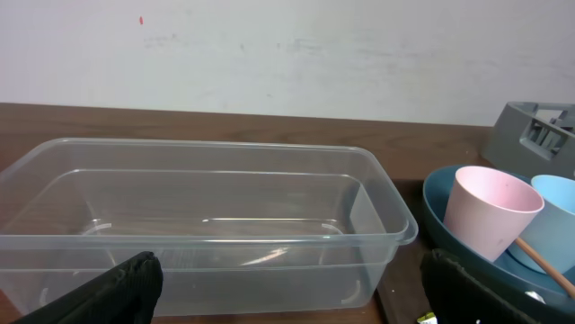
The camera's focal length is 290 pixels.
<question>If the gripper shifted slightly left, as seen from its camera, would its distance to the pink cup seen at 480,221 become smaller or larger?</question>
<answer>Larger.</answer>
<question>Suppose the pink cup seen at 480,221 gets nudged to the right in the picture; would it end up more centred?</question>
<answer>No.</answer>
